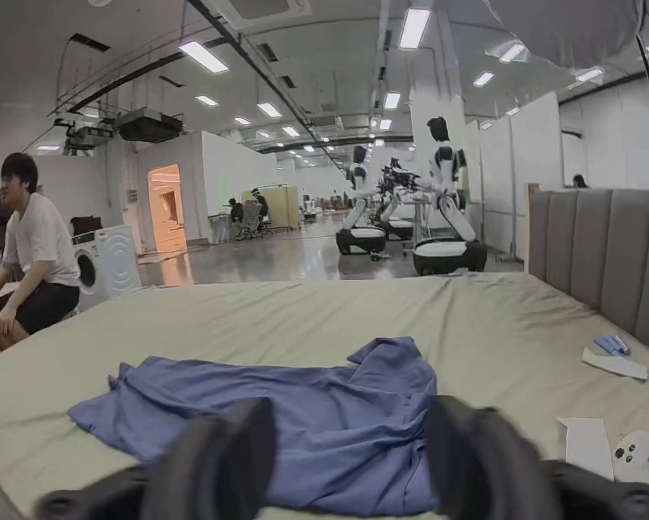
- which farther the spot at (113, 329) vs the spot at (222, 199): the spot at (222, 199)
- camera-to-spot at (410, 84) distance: 5.55 metres
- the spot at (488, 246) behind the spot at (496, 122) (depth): 0.79 metres
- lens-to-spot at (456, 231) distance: 2.58 metres
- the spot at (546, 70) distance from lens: 5.04 metres
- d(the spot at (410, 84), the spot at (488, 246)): 4.19 metres
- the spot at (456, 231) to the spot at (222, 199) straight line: 6.50 metres
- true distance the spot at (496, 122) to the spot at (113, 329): 4.25 metres
